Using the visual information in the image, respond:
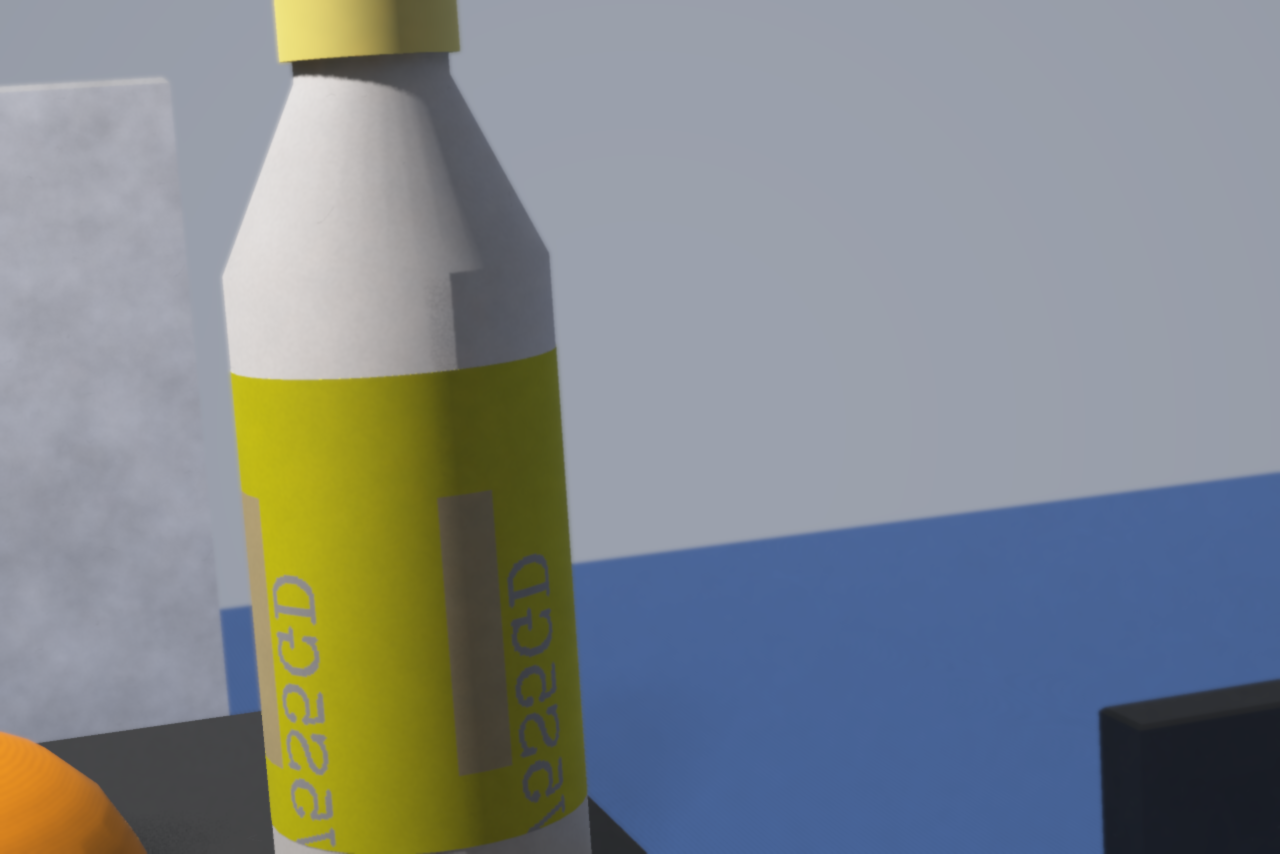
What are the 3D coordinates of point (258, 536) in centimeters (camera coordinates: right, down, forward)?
(-6.3, 1.8, 36.4)

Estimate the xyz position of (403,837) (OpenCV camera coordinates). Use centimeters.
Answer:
(-3.8, 6.7, 35.9)

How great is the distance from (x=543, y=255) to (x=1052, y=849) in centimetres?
273.3

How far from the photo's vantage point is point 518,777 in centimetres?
36.4

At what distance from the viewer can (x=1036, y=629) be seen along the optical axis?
13.592 ft

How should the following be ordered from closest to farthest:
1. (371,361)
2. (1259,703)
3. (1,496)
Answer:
(371,361), (1,496), (1259,703)

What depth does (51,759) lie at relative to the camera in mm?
272

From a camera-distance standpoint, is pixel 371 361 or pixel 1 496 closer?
pixel 371 361

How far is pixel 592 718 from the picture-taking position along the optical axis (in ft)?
12.27

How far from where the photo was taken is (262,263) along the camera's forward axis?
13.90 inches

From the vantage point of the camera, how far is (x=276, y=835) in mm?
377

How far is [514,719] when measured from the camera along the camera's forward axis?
0.36 m

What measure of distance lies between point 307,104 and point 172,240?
111.7cm

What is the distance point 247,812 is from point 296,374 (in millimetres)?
121

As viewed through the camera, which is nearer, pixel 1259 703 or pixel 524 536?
pixel 524 536

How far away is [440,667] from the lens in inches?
13.99

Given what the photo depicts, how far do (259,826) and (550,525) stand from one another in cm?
10.2

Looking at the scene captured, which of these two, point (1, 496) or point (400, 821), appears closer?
point (400, 821)

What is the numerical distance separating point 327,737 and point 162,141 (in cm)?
113.0

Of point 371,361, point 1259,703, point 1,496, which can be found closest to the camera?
point 371,361

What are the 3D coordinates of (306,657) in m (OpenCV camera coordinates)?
(-0.054, 0.037, 0.359)

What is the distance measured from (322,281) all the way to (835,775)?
3.07m

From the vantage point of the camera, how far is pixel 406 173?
1.152 feet
